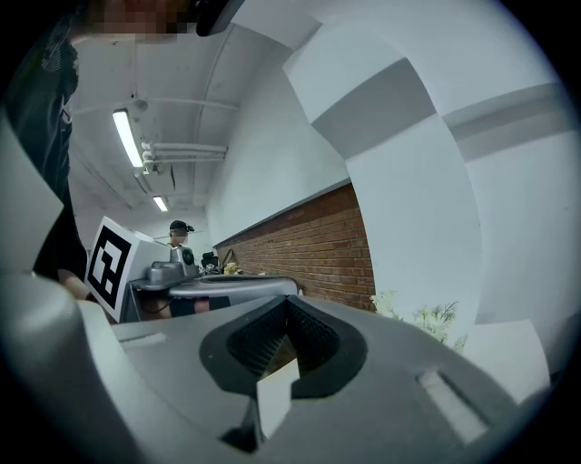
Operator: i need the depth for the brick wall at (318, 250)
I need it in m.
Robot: 0.983 metres
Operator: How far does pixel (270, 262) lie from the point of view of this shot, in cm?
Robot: 156.1 centimetres
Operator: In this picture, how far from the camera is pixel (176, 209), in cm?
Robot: 414.6 centimetres
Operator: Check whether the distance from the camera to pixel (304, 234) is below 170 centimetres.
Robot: yes
